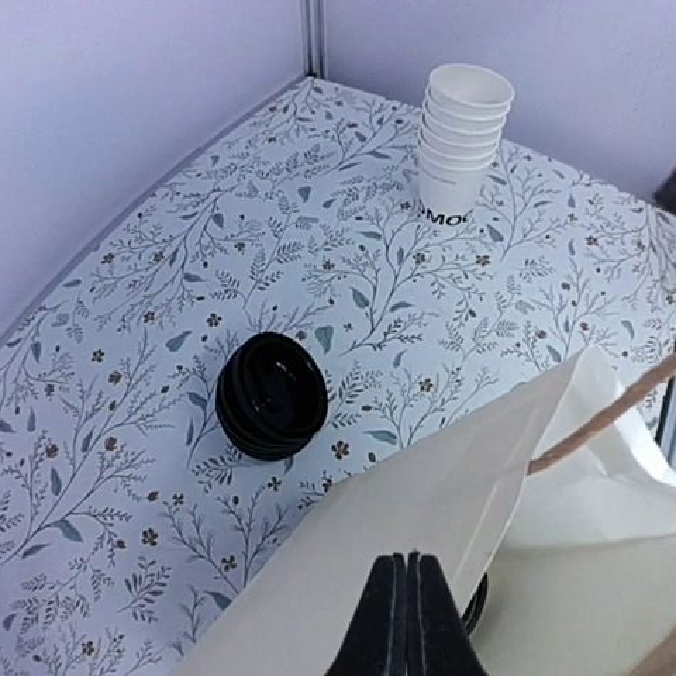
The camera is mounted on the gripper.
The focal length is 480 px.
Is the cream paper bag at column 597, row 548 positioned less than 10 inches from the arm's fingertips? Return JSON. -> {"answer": true}
